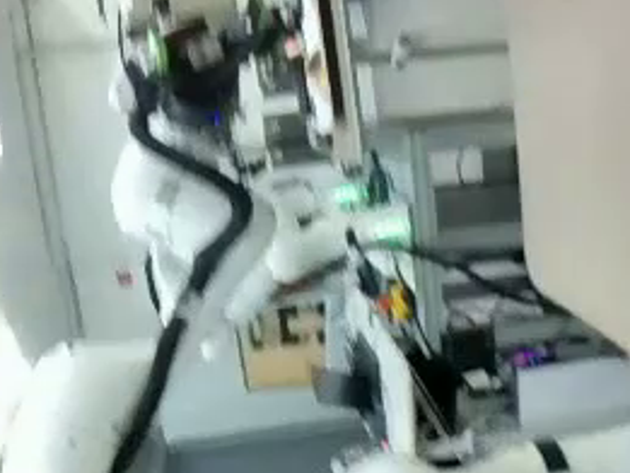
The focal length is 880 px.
The point at 573,102 is at a depth of 0.90 m.
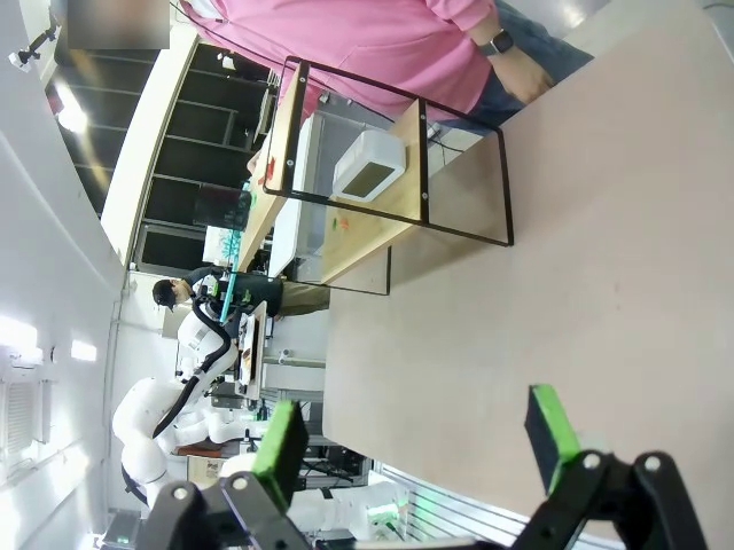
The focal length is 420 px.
The point at 44,221 is at a depth of 2.30 m.
